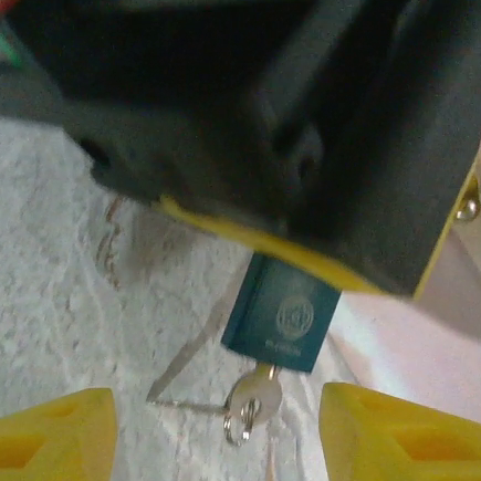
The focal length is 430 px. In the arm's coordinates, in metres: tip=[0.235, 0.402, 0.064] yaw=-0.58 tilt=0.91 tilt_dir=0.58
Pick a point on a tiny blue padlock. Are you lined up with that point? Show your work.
Tiny blue padlock: at (284, 307)
Spot straight below the gripper: (149, 407)
Offset right in the picture ≈ 0.015 m
Offset up in the picture ≈ 0.022 m
Picture right, in the arm's axes = (cos(yaw), sin(yaw)) = (cos(-0.58), sin(-0.58)) = (0.836, -0.548)
Picture up, in the arm's axes = (-sin(yaw), cos(yaw)) = (0.548, 0.836)
Move = offset right × picture right + offset up × picture up = 0.015 × (0.836, -0.548) + 0.022 × (0.548, 0.836) = (0.025, 0.010) m
Target = tip + move = (0.235, 0.402) + (0.025, 0.010) = (0.260, 0.412) m
Length of the move = √(0.025² + 0.010²) = 0.027 m
Lined up (within 0.02 m)? 0.027 ≥ 0.02, so no
